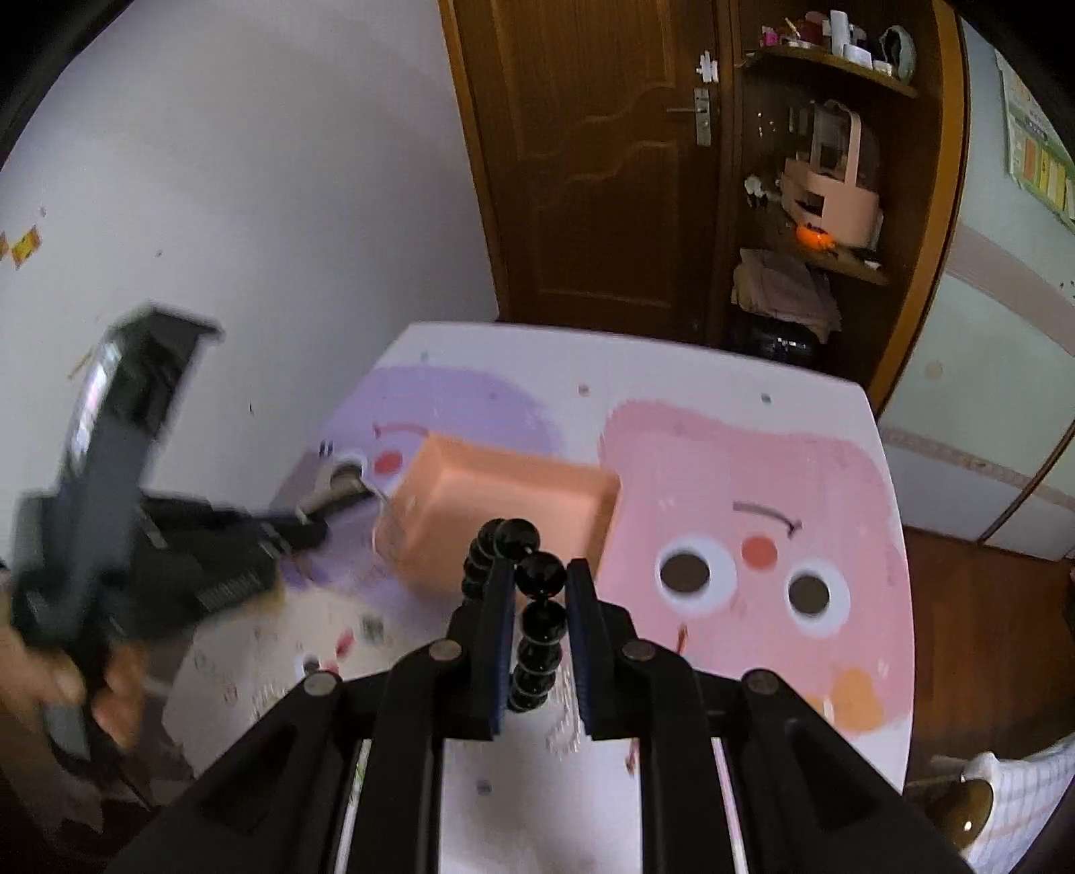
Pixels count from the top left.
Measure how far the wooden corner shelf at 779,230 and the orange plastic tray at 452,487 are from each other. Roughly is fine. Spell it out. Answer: eighty-three centimetres
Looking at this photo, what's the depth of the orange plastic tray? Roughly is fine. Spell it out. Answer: thirty-eight centimetres
